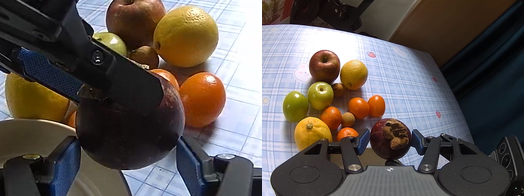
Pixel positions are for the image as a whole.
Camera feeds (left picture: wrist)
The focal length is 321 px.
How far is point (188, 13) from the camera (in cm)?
28.1
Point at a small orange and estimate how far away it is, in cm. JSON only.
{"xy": [203, 98], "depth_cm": 22.6}
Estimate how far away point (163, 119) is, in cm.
13.1
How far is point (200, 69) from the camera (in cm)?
29.7
